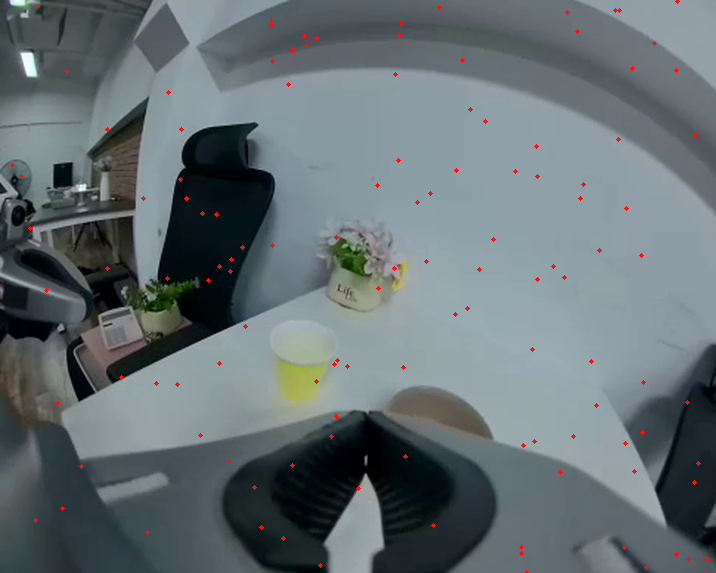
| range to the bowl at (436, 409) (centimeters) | 21.9 |
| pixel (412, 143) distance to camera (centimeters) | 44.8 |
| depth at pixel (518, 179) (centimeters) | 36.9 |
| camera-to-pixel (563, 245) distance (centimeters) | 35.4 |
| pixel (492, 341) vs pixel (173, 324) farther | pixel (173, 324) |
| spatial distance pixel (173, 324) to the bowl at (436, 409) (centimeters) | 76.2 |
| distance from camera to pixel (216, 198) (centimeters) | 62.1 |
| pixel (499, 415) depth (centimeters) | 26.2 |
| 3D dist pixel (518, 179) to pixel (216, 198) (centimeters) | 80.9 |
